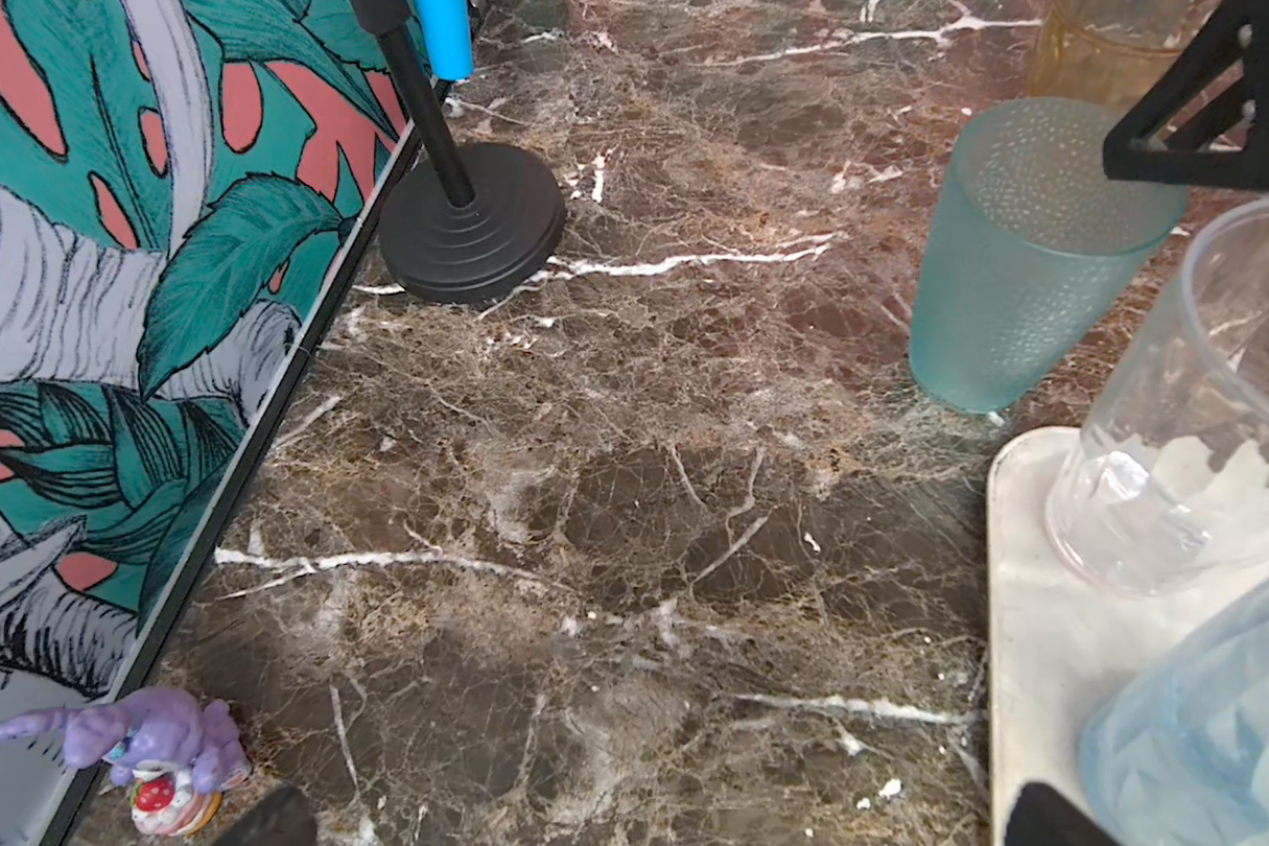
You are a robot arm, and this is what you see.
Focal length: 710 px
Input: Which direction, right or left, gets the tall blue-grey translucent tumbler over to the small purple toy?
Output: left
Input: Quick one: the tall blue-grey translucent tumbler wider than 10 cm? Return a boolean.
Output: false
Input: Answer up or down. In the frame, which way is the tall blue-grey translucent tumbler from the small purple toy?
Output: up
